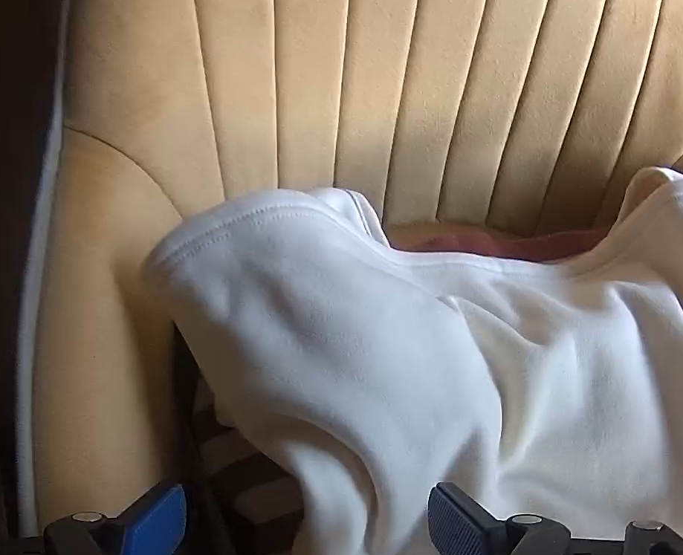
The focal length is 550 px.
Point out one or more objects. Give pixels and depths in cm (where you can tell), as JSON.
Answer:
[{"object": "white garment", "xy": [565, 359]}, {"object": "tan chair", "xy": [379, 55], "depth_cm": 36.1}]

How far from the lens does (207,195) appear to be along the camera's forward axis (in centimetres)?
35.2

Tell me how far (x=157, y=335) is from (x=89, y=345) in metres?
0.039

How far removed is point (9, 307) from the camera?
51.2cm

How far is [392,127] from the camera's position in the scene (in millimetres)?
416

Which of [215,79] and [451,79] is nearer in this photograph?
[215,79]

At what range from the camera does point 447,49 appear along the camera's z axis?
0.373m

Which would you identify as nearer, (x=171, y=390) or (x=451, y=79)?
(x=171, y=390)

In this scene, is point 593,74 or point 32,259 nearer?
point 32,259

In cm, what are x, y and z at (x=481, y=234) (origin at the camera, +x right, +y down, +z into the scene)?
(12.5, -4.1, 48.8)

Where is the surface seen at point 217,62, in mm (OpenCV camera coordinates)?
(-71, -130, 309)

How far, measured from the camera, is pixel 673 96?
379 mm

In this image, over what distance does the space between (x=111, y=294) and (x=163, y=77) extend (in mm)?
132

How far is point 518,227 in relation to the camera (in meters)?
0.506

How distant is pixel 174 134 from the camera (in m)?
0.309

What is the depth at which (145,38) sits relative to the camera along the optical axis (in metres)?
0.271

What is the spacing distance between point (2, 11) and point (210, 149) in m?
0.180

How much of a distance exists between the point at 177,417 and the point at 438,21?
30.4cm
